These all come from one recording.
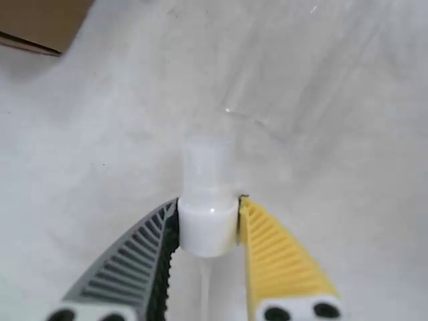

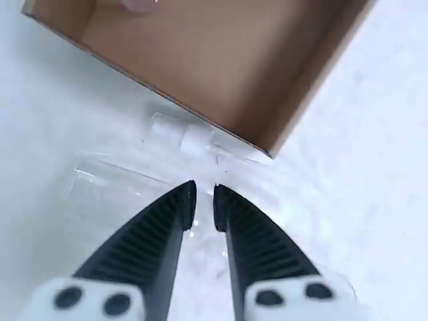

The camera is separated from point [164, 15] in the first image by 159 mm.
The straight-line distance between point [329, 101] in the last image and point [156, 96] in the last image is 123 mm.
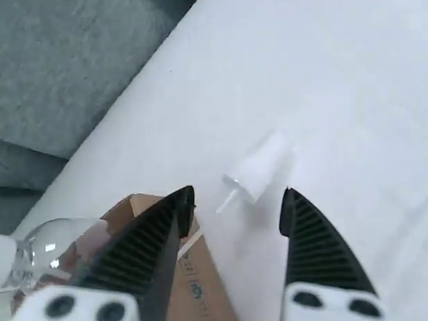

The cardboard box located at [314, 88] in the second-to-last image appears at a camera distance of 165 mm.
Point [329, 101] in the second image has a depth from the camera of 215 mm.
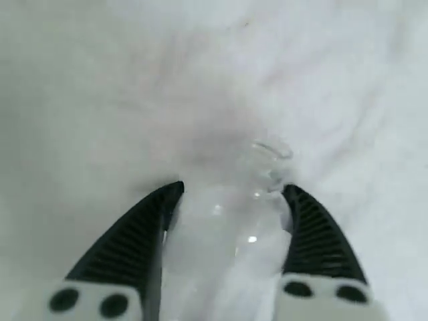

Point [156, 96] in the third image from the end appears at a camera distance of 217 mm.
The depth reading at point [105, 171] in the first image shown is 177 mm.
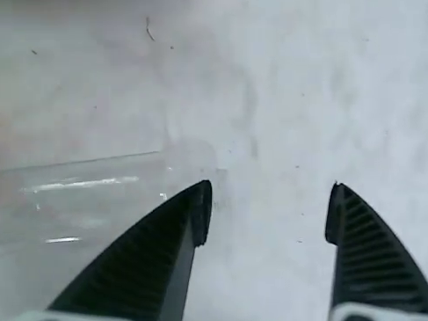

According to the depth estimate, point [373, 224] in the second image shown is 221 mm from the camera.
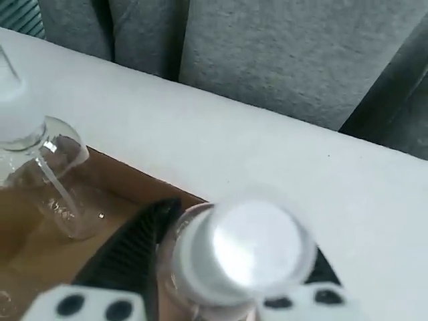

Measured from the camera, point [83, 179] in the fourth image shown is 126 mm away.
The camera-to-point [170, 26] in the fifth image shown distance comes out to 174 mm.
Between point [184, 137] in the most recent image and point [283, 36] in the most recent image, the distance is 143 mm.
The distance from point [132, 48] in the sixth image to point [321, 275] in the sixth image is 372 mm.
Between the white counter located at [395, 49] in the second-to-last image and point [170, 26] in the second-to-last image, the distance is 98 mm.
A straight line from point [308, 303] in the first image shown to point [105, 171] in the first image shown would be 136 mm long.
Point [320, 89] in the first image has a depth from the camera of 141 mm.
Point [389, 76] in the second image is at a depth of 216 mm.
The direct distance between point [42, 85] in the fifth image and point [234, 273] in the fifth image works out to 134 mm.
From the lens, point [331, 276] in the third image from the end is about 84 mm away.
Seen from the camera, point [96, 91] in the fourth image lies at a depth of 111 mm.
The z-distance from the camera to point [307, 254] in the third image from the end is 92 mm.
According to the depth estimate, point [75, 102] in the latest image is 292 mm from the camera.
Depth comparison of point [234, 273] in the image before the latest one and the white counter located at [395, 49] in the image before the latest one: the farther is point [234, 273] in the image before the latest one.
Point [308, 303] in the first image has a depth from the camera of 78 mm.
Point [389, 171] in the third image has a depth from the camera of 151 mm.
